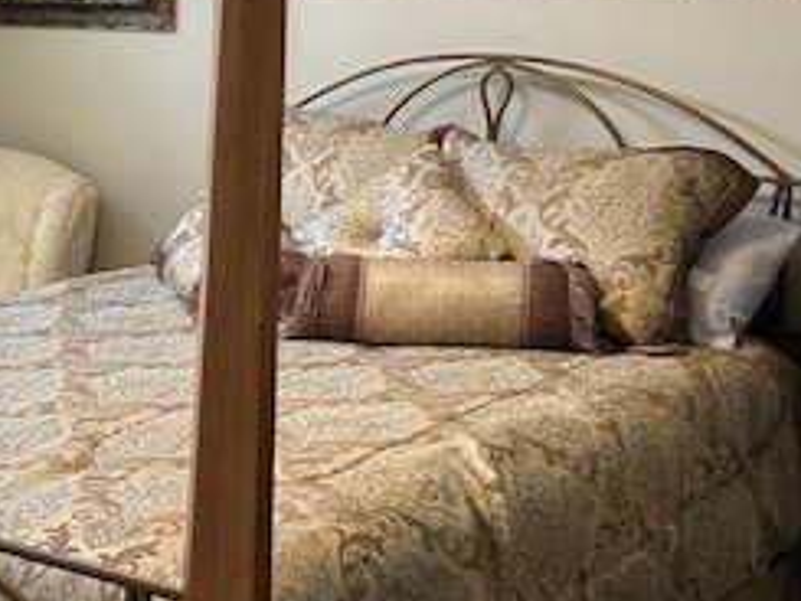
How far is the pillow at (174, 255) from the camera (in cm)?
357.8
